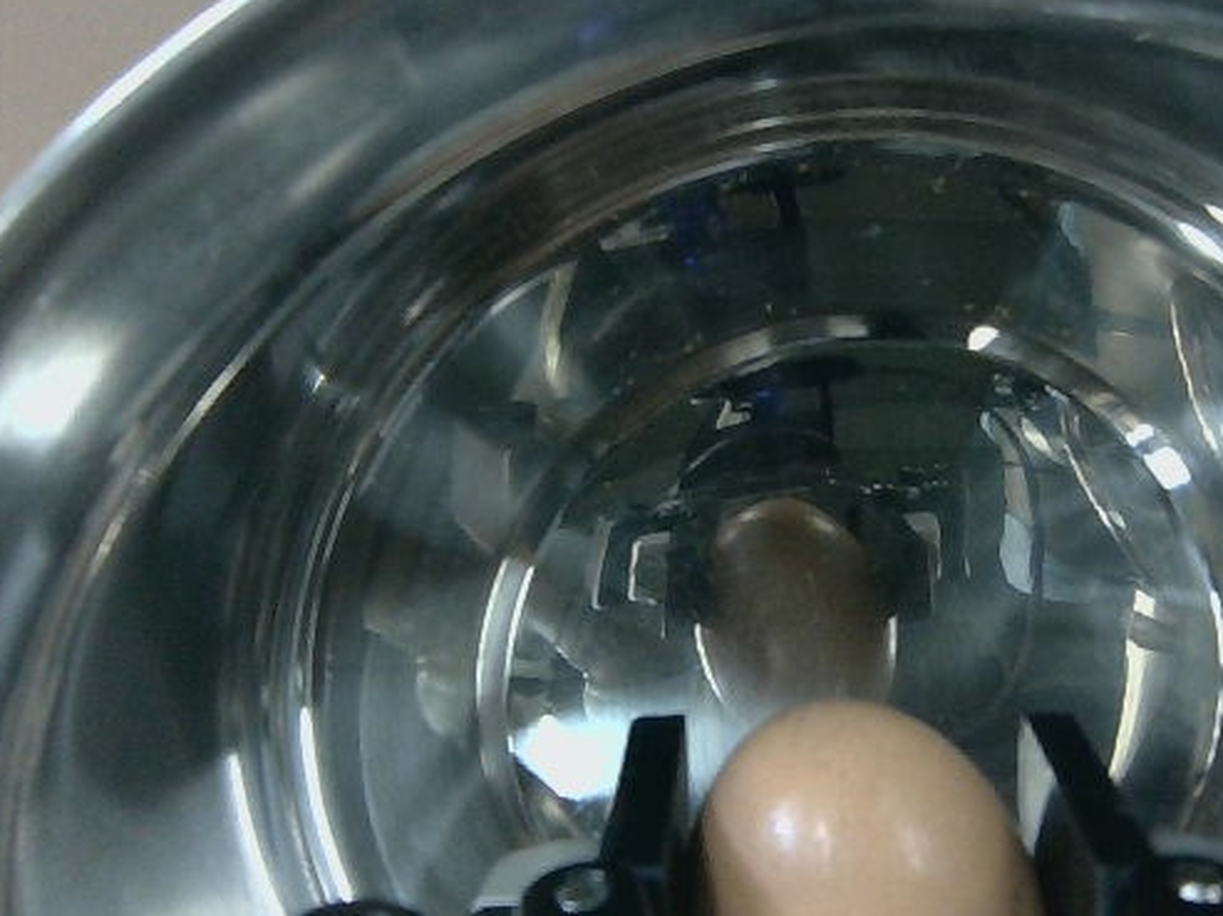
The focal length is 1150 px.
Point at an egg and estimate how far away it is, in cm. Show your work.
Position in the image: (852, 837)
Opposite edges: (698, 830), (1013, 830)
Apparent size = 1013 − 698 = 315 px
Real size ≈ 3.6 cm
Depth = focal length × real size / apparent size = 1150 × 3.6 / 315 = 13.1 cm
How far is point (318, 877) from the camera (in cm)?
16.3
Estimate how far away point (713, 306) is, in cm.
17.8
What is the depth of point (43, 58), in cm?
22.1
